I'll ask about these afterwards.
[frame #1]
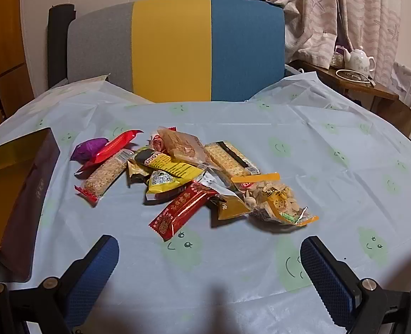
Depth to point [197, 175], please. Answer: 26.9 cm
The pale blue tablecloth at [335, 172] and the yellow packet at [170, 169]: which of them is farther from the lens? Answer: The pale blue tablecloth
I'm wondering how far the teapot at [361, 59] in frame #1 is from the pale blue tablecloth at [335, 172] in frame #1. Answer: 100.4 cm
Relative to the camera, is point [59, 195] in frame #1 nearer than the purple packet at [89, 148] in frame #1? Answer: Yes
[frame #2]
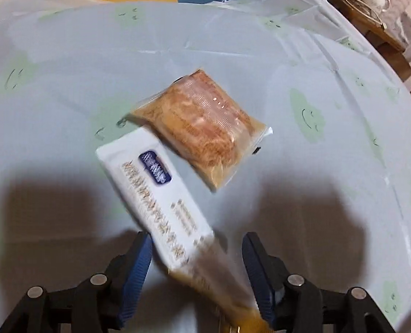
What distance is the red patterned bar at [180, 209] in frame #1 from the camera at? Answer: 23.7 cm
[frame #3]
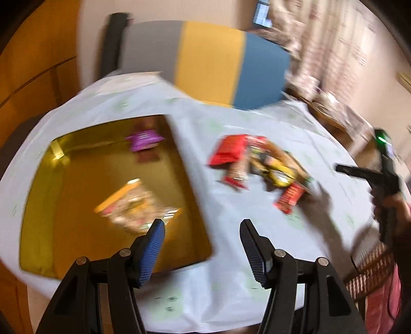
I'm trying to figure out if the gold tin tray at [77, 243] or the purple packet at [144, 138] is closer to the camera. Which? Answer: The gold tin tray
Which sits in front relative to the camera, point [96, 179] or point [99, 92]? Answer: Point [96, 179]
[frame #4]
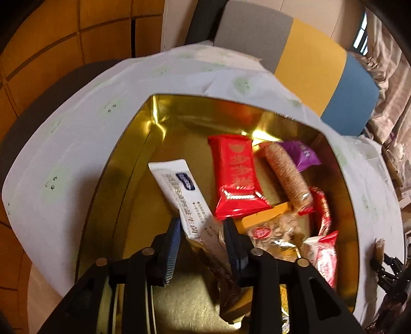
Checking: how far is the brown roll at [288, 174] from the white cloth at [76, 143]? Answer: 29.9 cm
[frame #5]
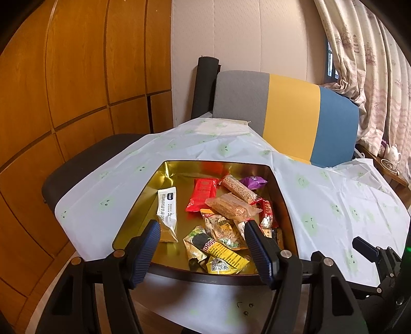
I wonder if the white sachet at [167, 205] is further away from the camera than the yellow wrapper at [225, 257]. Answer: Yes
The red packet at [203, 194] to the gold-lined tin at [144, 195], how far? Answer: 12.4 cm
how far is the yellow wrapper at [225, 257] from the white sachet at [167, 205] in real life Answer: 16.9 cm
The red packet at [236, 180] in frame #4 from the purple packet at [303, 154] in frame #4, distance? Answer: 11.1 cm
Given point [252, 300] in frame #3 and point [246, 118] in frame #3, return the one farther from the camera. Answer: Point [246, 118] in frame #3
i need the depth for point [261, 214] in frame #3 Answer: 24.8 cm
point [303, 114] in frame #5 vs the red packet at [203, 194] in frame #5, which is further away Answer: Point [303, 114] in frame #5
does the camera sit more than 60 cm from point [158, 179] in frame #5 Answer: No
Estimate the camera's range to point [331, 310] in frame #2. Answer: 5.6 cm
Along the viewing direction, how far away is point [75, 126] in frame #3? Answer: 31.1 cm
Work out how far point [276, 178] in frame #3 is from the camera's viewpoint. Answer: 27.3 cm
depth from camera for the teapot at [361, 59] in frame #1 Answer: 84.2 cm
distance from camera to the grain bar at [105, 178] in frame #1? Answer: 26.4 cm
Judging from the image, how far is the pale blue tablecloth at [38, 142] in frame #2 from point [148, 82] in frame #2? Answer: 10.5 cm
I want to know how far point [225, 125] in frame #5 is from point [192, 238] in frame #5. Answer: 70.9 cm
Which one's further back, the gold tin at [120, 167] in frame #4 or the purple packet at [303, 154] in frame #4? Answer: The purple packet
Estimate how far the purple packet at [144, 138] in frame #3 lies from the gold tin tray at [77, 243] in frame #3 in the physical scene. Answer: 21.0 cm
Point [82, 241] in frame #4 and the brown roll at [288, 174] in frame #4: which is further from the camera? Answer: The brown roll at [288, 174] in frame #4
